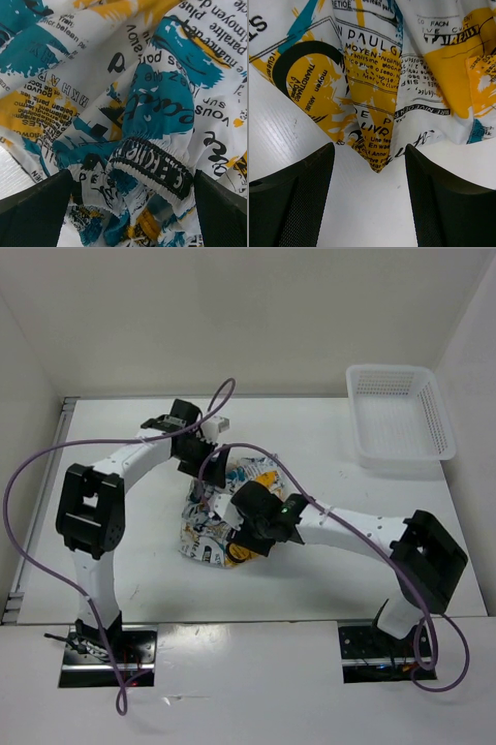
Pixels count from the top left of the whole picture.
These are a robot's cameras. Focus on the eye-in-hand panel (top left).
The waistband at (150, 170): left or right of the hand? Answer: right
